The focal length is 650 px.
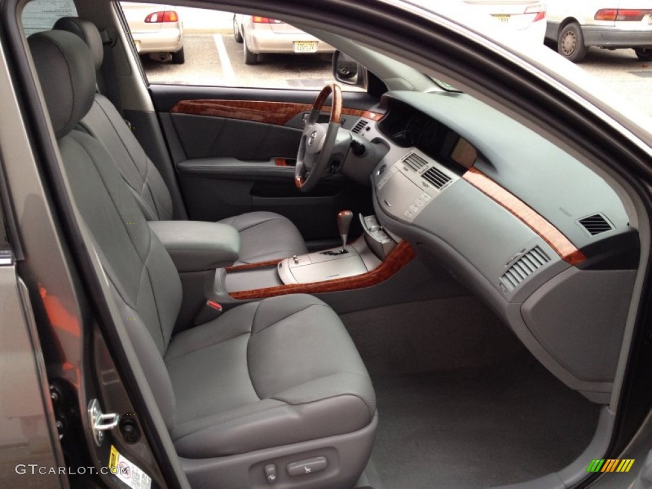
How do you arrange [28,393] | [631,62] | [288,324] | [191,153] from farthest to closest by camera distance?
[631,62] → [191,153] → [288,324] → [28,393]

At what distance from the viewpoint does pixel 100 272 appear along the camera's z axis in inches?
39.9

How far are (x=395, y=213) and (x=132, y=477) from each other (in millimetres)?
1311

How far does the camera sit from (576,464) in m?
1.51

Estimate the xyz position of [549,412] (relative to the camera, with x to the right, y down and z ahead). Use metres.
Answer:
(0.72, 0.54, 2.11)

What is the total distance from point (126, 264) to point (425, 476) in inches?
40.6

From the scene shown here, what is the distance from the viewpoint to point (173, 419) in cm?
133

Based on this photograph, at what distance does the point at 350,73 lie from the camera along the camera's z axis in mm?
2830

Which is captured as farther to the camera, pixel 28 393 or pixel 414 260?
pixel 414 260

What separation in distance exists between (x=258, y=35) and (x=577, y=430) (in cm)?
328

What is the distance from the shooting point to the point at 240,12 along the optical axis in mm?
1000

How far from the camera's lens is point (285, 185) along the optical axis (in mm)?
3023

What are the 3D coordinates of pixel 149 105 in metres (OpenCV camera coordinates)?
(-0.80, -0.63, 2.96)

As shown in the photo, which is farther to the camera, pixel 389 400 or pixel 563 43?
pixel 563 43

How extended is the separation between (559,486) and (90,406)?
107 cm

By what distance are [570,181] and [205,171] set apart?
1.77m

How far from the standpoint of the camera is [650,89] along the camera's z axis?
17.7 ft

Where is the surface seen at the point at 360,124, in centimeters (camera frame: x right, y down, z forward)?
(14, -50, 270)

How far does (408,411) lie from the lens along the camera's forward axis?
2129mm

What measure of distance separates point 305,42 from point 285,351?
90.9 inches

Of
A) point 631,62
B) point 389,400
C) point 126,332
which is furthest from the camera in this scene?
point 631,62

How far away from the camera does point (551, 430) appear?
2031 mm

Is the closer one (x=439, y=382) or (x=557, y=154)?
(x=557, y=154)
